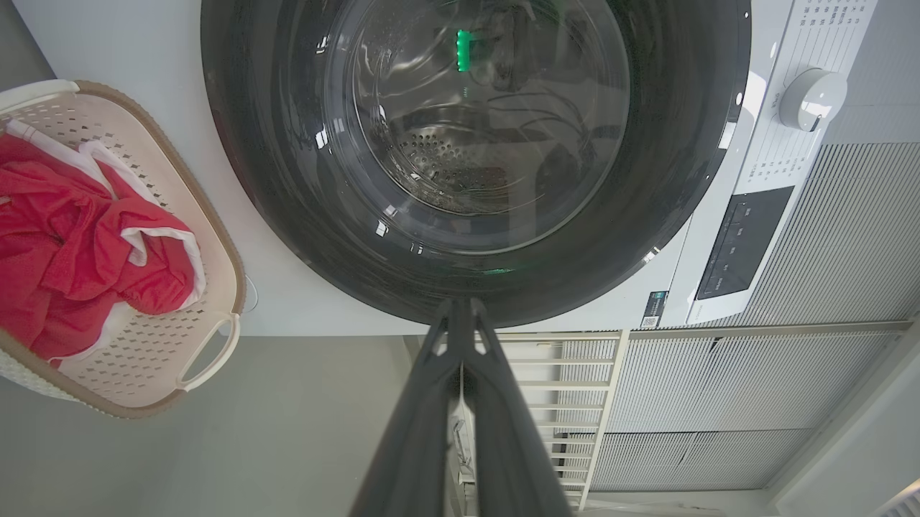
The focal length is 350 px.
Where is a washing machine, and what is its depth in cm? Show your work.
Pixel: (535, 155)
Edges: (232, 166), (809, 166)
Size in pixels = 809 - 232 = 577 px
Real size ≈ 61.2 cm
Distance from the camera = focal length · real size / size in pixels = 350 · 61.2 / 577 = 37.1 cm
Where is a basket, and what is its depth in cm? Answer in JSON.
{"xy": [126, 379], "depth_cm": 34.6}
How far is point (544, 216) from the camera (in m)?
0.397
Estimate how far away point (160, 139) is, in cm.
35.2
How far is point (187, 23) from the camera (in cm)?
30.7
